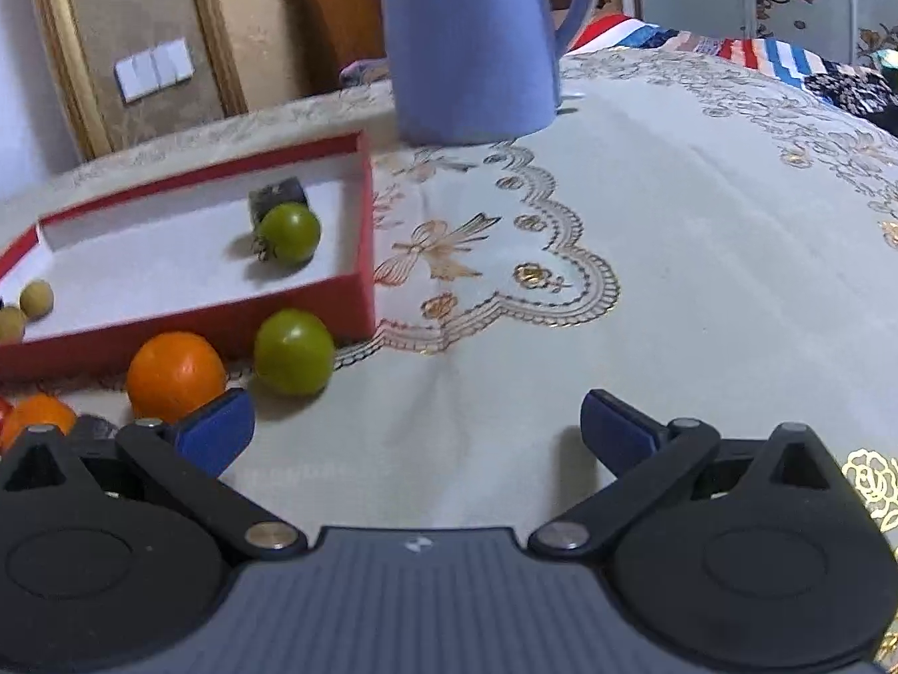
To get to the spot where the blue kettle @ (x=473, y=45) is, the green tomato @ (x=291, y=347) should go, by the camera's axes, 9 cm right, 21 cm up and 19 cm forward.
Judged by distance to the camera, the tray @ (x=158, y=256) versus the green tomato @ (x=291, y=347) is farther.
Taking the blue kettle as reference, the tray @ (x=158, y=256) appears on the left side in the photo.
